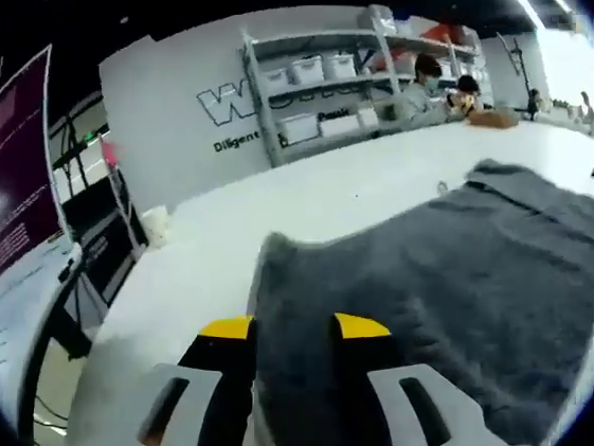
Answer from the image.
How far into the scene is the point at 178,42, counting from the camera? approx. 1.71 meters
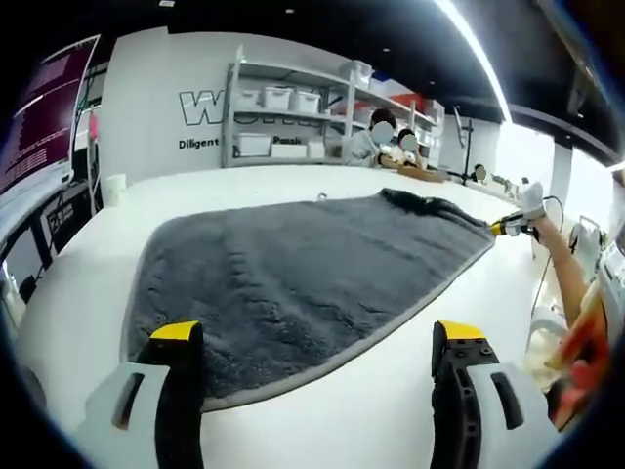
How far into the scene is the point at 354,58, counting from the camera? approx. 2.51 meters
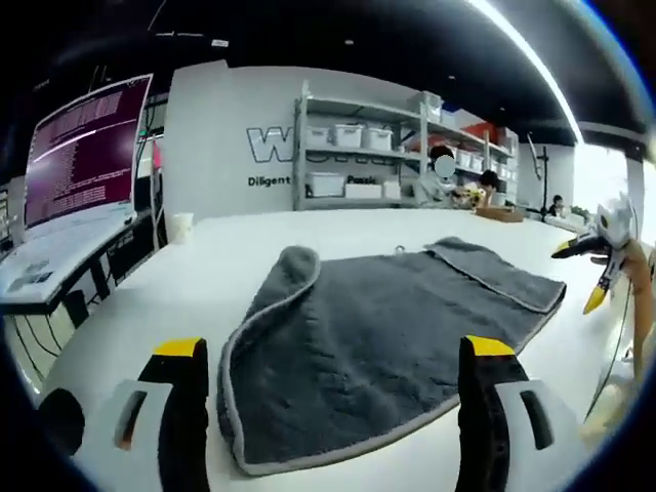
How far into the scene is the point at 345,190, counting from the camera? approx. 2.45 meters
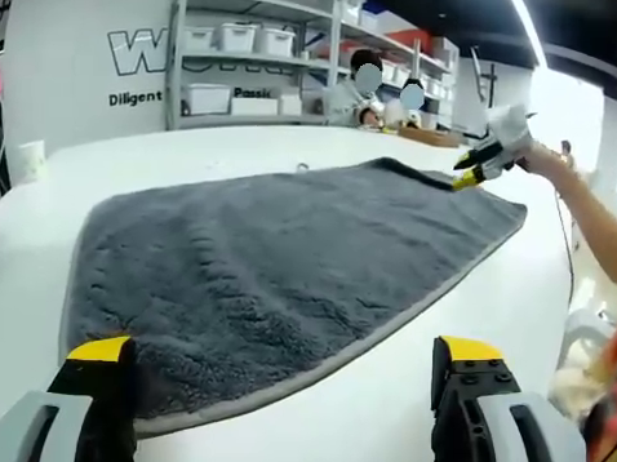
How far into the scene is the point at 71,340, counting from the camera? approx. 0.11 meters
